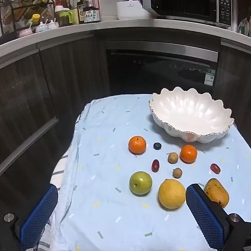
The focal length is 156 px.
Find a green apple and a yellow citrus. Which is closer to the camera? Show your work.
Green apple: pixel (140, 182), depth ≈ 29.5 cm
Yellow citrus: pixel (172, 193), depth ≈ 26.3 cm
Compare the depths: 26.3 < 29.5
Answer: yellow citrus
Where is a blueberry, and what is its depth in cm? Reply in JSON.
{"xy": [157, 146], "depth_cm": 41.3}
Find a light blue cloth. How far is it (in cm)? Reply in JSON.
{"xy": [103, 211], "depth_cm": 28.9}
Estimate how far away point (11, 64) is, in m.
0.387
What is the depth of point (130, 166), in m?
0.376
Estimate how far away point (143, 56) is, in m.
0.697
